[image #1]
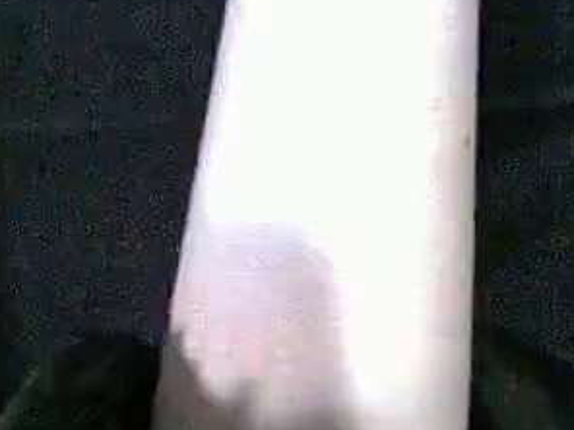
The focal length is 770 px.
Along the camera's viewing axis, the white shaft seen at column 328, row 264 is 85 mm out.
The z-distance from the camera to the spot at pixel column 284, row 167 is 91 mm.
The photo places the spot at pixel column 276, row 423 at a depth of 79 mm.
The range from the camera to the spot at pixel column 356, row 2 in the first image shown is 97 mm.
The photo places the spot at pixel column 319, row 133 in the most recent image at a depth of 92 mm.
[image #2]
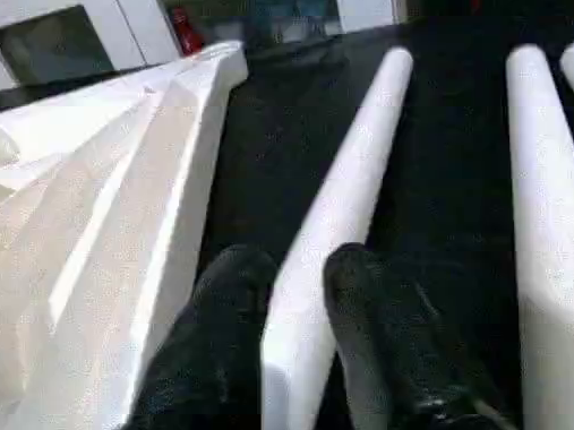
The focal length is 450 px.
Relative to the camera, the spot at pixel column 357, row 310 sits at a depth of 90 mm.
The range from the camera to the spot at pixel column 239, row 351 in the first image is 84 mm.
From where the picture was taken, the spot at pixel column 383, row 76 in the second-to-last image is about 94 mm away.
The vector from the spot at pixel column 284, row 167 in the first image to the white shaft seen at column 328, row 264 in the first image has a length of 13 mm.
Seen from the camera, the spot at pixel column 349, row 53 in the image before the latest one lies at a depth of 95 mm.
